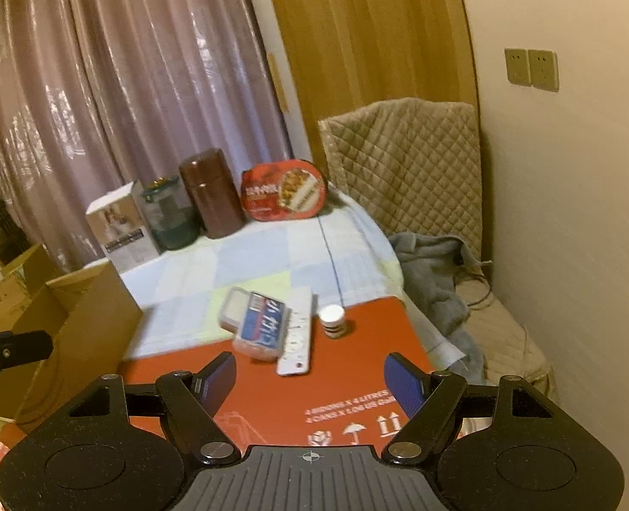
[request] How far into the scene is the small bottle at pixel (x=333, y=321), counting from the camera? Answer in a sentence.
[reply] Relative to the camera, the small bottle at pixel (x=333, y=321) sits at a depth of 15.4 in.
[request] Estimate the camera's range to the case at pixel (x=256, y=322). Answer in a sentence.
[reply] The depth of the case at pixel (x=256, y=322) is 15.5 in.
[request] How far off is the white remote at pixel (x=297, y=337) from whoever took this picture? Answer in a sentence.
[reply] The depth at the white remote at pixel (x=297, y=337) is 15.9 in.
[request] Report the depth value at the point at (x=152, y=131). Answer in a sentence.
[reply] The distance between the lens and the point at (x=152, y=131) is 54.1 in.
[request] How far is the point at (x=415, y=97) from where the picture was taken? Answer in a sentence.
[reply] The range from the camera to the point at (x=415, y=97) is 28.9 in.
